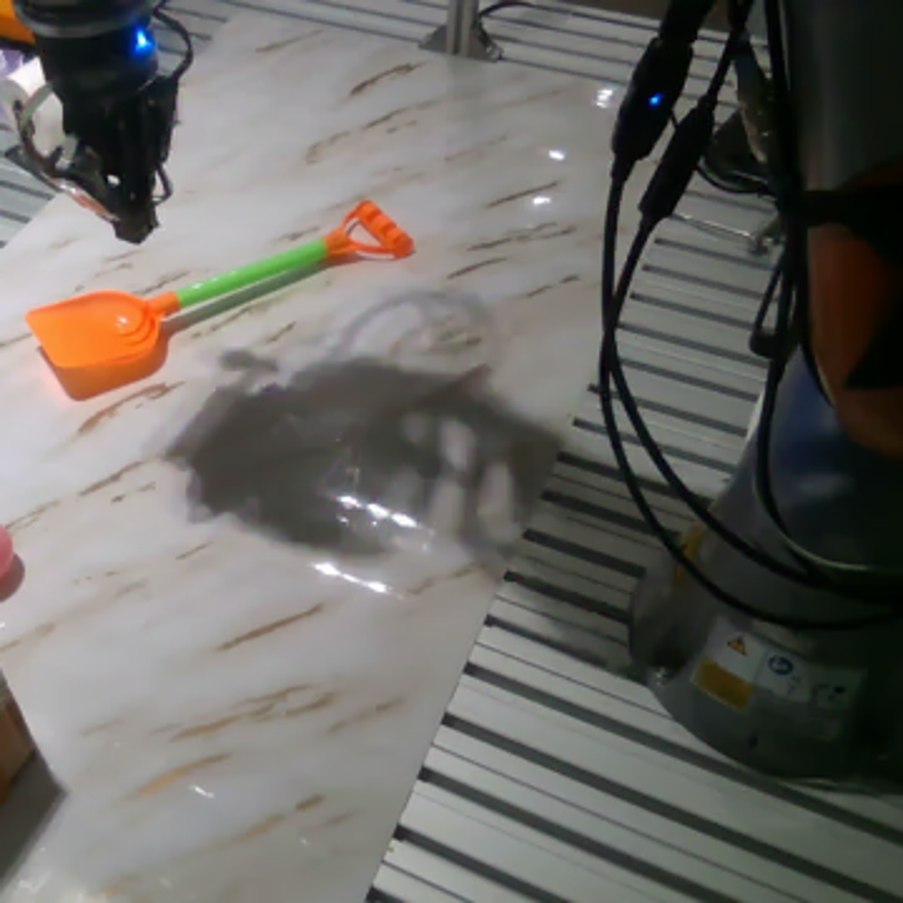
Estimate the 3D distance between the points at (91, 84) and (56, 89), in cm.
2.9
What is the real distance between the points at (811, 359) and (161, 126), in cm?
47.3
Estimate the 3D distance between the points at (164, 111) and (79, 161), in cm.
8.9
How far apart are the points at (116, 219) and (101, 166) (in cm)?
4.3
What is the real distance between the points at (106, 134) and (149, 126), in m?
0.04
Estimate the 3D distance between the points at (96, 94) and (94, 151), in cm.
4.6
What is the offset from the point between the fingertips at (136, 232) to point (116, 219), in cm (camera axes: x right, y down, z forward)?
-1.1, -0.3, -2.9
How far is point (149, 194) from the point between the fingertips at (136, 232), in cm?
3.3
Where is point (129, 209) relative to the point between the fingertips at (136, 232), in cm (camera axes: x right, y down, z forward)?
-0.1, -1.0, -3.2
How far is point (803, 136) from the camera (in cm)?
49.4
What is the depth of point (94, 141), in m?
0.75
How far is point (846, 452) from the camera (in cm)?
52.9
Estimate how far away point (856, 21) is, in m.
0.45
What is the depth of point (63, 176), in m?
0.74
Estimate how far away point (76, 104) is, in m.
0.73
